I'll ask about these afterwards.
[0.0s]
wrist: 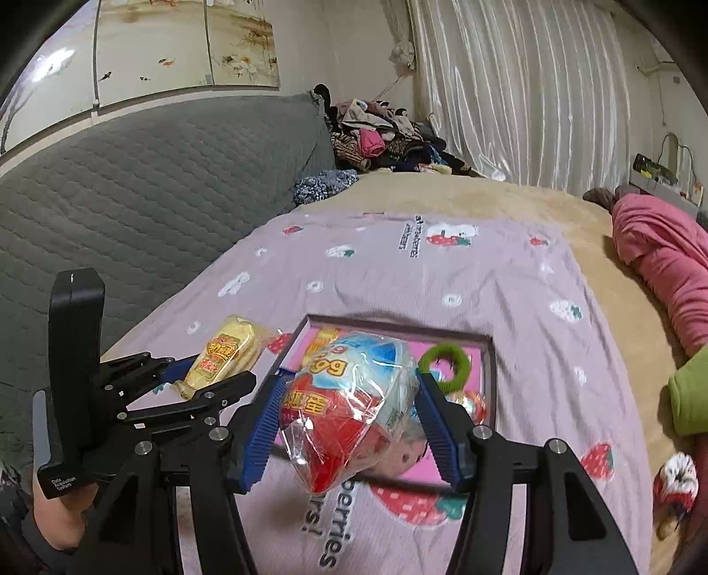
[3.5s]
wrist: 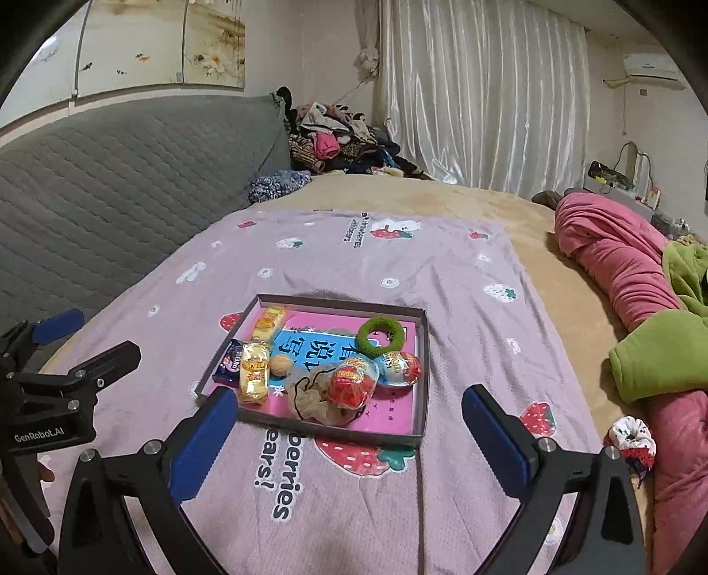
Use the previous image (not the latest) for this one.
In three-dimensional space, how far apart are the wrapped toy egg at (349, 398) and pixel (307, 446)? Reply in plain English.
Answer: About 23 millimeters.
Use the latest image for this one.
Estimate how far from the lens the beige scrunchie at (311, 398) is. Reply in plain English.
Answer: Maybe 293 millimeters.
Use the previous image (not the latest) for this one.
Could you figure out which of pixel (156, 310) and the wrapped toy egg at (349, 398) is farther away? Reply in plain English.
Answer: Pixel (156, 310) sits farther back.
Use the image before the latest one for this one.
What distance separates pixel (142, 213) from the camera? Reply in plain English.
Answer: That's 549 millimeters.
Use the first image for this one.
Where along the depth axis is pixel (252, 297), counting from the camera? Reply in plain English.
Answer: Roughly 559 millimeters.
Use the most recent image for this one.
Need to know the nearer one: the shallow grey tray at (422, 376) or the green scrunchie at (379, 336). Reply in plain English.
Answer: The shallow grey tray is in front.
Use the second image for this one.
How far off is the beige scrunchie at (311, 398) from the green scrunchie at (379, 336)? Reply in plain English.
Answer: Best guess: 175 millimeters.
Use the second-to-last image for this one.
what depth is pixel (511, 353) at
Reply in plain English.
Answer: I'd estimate 358 millimeters.
